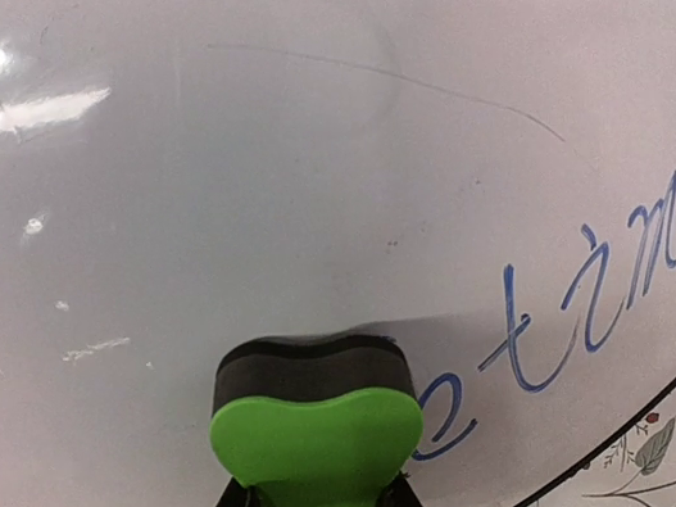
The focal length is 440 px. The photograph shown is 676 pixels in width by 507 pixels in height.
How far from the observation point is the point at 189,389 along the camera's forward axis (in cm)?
9.0

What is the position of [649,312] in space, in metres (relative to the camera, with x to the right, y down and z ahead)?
(0.090, 0.017, 0.104)

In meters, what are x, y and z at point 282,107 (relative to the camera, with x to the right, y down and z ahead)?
(-0.009, -0.025, 0.073)

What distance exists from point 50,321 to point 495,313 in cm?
9.9

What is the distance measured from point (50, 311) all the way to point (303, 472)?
0.06 metres

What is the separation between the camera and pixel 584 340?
10.2 cm

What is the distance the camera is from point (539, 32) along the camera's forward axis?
0.250 feet

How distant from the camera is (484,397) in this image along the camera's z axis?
0.346ft

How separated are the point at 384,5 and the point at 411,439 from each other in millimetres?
78

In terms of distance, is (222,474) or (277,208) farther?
(222,474)

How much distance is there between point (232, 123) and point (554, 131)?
66 mm

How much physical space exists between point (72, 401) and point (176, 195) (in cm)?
5.8

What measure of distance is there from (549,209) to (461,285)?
26 millimetres

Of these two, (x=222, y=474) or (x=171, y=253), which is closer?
(x=171, y=253)

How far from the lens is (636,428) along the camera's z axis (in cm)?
17.1

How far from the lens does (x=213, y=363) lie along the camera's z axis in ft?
0.29

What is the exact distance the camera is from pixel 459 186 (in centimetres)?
8.4

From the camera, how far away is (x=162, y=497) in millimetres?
101

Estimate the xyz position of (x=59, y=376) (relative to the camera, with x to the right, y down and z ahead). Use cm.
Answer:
(-6.3, 2.8, 8.3)

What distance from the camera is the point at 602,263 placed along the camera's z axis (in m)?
0.10
